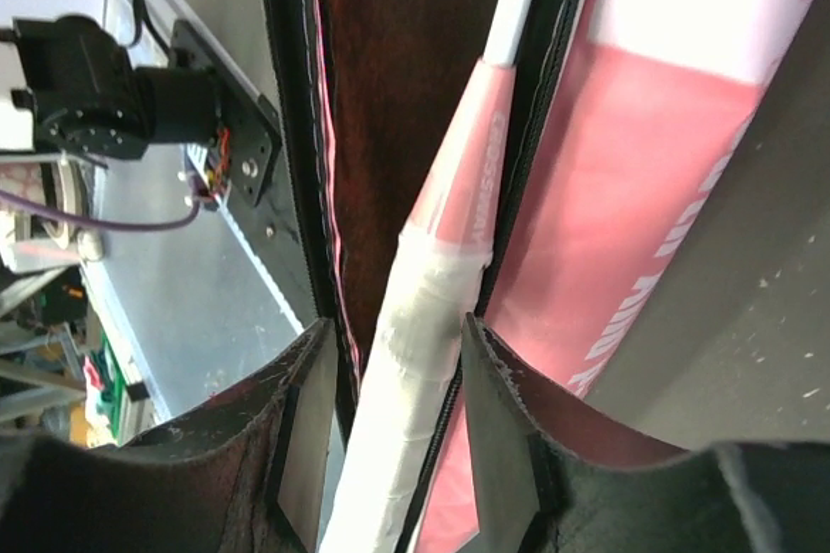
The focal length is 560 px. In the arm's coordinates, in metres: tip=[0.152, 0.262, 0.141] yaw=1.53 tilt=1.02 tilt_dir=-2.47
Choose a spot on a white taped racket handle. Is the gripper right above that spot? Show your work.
White taped racket handle: pixel (415, 292)
Going straight down, the gripper lands at: (401, 327)
Error right in the picture ≈ 0.005 m
Error up in the picture ≈ 0.010 m
Picture right, in the arm's axes = (cos(yaw), sin(yaw)) = (cos(1.53), sin(1.53)) = (0.041, 0.999)
Picture up, in the arm's axes = (-sin(yaw), cos(yaw)) = (-0.999, 0.041)
Move = error right × picture right + error up × picture up = 0.005 × (0.041, 0.999) + 0.010 × (-0.999, 0.041) = (-0.010, 0.005) m
Target = tip + move = (0.152, 0.262) + (-0.010, 0.005) = (0.142, 0.267) m
Distance to move = √((-0.010)² + 0.005²) = 0.011 m
Lined up (within 0.02 m)? 0.011 < 0.02, so yes
